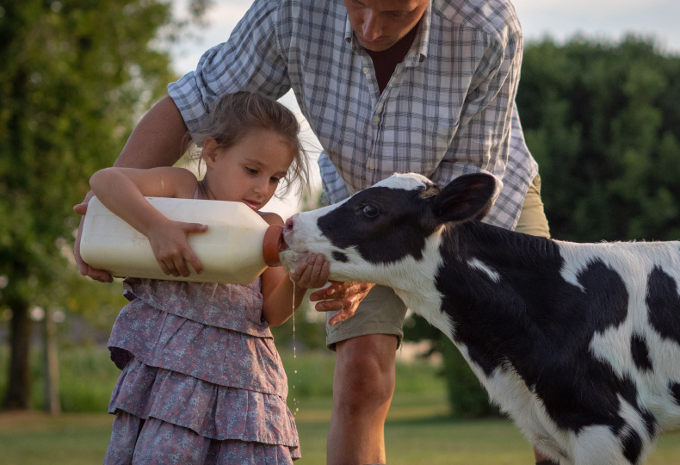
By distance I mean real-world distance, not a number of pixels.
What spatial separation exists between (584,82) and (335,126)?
50.4 feet

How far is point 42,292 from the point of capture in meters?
18.8

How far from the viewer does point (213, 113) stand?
3.81 m

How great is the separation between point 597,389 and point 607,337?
0.78 feet

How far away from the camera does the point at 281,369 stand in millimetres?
3564

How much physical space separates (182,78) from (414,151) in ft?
4.39

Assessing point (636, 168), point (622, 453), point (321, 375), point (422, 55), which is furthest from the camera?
point (321, 375)

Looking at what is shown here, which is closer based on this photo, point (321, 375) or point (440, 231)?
point (440, 231)

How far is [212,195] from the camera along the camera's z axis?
3.70 meters

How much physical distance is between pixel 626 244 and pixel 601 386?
76 centimetres

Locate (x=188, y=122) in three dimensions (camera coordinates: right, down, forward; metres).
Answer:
(-0.78, -0.56, 4.01)

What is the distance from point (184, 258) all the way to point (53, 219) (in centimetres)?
1656

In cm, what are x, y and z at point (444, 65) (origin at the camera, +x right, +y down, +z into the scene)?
(52, -83, 390)

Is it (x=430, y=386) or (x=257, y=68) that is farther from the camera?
(x=430, y=386)

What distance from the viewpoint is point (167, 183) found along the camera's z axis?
11.5 ft

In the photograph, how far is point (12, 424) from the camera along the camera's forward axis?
18844mm

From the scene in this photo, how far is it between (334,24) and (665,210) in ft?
47.3

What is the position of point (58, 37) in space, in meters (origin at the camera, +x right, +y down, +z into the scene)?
(-6.89, -4.78, 19.14)

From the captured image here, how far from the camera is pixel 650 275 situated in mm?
3541

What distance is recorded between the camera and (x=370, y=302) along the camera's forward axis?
4.21 m

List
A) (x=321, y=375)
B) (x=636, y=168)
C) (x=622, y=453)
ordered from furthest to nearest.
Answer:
1. (x=321, y=375)
2. (x=636, y=168)
3. (x=622, y=453)

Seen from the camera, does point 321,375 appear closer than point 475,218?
No

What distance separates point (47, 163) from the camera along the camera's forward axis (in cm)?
1931
